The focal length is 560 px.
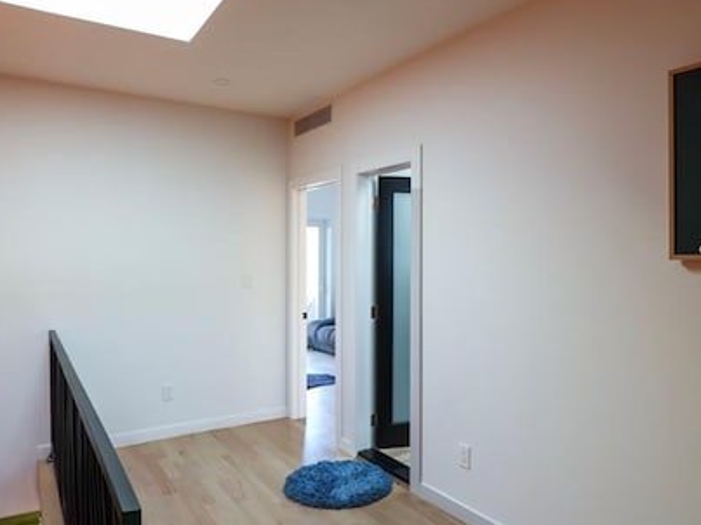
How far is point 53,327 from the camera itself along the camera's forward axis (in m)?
3.88

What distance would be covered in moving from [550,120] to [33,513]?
4067 mm

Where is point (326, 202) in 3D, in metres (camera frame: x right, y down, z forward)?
(-0.41, -1.03, 9.72)

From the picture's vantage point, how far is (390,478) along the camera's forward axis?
3496 mm

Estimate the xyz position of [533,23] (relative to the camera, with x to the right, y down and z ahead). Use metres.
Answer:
(0.84, -1.10, 2.56)

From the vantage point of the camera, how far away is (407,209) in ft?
13.3

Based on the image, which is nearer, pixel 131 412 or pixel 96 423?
pixel 96 423

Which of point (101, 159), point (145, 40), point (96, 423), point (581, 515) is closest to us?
point (96, 423)

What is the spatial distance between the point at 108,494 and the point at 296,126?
12.1 ft

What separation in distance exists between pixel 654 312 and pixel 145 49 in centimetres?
294

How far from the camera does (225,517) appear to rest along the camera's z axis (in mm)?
3020

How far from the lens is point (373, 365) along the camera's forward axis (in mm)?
3962

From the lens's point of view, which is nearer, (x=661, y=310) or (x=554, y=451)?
(x=661, y=310)

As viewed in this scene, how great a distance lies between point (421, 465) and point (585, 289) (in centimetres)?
154

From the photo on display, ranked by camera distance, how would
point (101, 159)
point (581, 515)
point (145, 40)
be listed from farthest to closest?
point (101, 159), point (145, 40), point (581, 515)

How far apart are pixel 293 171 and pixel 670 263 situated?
330 cm

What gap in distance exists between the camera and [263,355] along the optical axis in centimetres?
476

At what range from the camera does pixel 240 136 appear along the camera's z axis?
15.2ft

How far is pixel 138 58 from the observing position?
11.1 feet

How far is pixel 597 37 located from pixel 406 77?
1308 millimetres

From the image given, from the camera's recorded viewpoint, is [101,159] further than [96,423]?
Yes

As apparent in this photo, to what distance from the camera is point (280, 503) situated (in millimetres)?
3173

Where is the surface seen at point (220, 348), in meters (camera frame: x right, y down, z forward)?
(-1.05, 0.70, 4.55)
